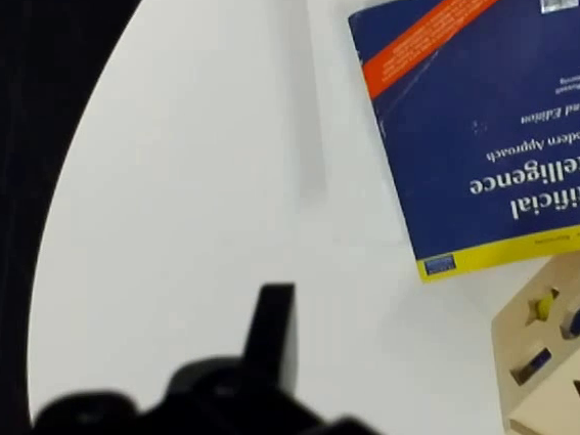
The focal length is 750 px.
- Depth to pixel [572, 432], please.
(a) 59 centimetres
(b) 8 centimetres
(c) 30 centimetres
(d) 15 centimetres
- a
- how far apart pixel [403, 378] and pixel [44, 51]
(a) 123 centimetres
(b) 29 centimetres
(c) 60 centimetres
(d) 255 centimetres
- a
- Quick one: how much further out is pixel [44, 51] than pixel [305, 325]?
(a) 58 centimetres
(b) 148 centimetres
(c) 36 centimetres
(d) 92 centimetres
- d
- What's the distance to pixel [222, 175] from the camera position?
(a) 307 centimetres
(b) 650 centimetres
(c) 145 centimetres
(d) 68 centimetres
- d
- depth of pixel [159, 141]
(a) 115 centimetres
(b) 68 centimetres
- b
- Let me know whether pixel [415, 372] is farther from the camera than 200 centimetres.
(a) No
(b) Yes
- a
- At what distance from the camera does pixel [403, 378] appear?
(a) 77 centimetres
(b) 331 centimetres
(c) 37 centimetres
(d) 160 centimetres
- a
